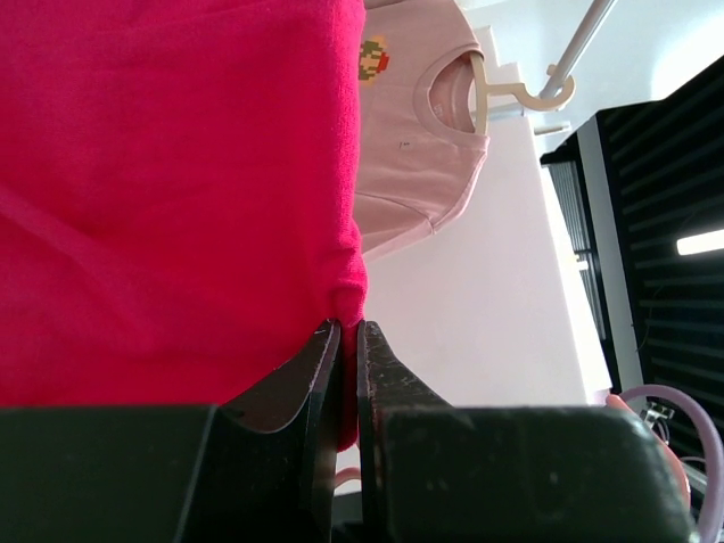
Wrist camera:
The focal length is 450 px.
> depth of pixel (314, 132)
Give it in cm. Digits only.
15.4
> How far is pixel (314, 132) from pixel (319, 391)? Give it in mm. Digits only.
99
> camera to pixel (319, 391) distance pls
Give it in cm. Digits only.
8.6
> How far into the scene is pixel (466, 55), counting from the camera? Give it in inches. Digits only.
25.1
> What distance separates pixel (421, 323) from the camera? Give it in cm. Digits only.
80.0
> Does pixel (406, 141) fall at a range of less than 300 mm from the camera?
No
